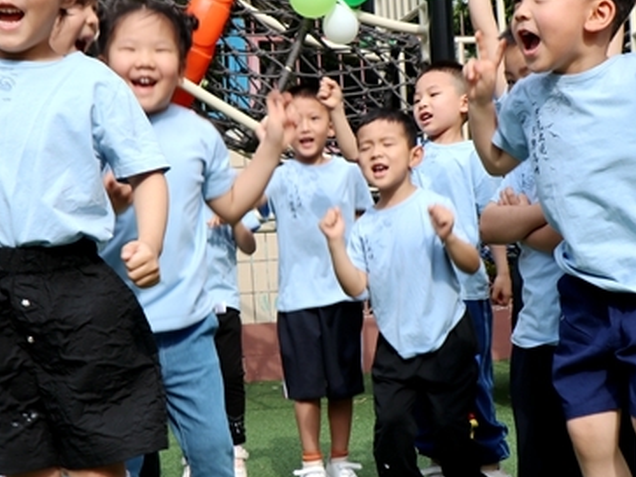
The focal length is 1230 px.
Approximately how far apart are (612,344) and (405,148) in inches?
63.4

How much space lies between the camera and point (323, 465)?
16.0ft

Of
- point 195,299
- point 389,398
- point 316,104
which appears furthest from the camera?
point 316,104

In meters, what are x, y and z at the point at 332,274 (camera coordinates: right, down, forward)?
(0.06, 0.15, 4.97)

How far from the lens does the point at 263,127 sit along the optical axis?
10.4 ft

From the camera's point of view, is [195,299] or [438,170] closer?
[195,299]

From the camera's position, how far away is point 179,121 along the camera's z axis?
3338 millimetres

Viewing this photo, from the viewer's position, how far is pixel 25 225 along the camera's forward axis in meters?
2.46

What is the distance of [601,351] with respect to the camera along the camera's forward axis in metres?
2.80

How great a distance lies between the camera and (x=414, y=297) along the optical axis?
4149mm

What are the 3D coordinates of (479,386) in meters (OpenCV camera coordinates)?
(0.56, 0.52, 4.33)

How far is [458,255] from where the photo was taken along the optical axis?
404 cm

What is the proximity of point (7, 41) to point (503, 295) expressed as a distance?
2.52 m

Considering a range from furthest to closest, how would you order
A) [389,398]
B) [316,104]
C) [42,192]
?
[316,104] > [389,398] > [42,192]

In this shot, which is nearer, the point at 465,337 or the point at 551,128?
the point at 551,128

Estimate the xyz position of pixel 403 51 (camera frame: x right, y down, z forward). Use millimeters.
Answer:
(547, -1193, 7944)

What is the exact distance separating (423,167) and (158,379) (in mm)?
2416

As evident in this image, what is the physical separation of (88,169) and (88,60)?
0.82ft

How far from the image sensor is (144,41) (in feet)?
10.7

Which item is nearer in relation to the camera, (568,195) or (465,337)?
(568,195)

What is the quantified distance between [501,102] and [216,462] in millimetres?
1182

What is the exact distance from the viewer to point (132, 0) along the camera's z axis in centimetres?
337

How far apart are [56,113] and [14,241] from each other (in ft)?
0.90
